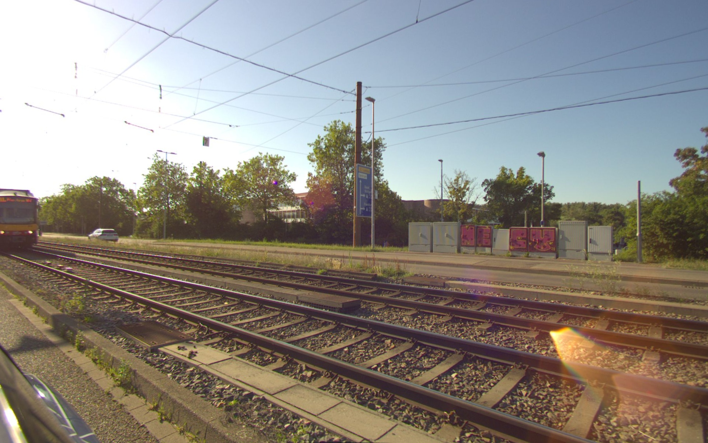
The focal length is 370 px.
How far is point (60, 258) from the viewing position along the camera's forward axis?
17.6 meters

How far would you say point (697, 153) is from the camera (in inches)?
1099

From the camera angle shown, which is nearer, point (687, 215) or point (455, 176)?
point (687, 215)

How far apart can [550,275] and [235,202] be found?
5089cm

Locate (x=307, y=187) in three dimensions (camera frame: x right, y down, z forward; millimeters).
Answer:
(-5201, -4078, 46860)

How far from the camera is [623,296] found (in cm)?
711

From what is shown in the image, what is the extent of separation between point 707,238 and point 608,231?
3.21 metres

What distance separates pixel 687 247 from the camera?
48.8 feet

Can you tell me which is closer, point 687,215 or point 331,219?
point 687,215

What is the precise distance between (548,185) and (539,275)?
24294mm

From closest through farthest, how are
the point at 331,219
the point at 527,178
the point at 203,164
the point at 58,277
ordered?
the point at 58,277 → the point at 527,178 → the point at 331,219 → the point at 203,164

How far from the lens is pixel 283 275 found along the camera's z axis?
1152 cm

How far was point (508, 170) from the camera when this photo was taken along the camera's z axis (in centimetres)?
3356

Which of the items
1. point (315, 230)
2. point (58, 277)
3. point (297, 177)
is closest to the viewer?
point (58, 277)

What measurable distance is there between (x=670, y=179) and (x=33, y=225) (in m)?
46.9

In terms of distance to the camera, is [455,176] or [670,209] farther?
[455,176]

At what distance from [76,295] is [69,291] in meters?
0.90

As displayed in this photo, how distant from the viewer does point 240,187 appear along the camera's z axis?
45895 millimetres

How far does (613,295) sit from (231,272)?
10.7m

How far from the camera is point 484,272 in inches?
508

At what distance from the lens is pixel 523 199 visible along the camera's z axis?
34057 mm

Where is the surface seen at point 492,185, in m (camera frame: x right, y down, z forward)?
(13.11, -3.09, 33.50)

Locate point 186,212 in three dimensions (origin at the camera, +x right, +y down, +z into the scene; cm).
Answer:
(-2460, -115, 5577)
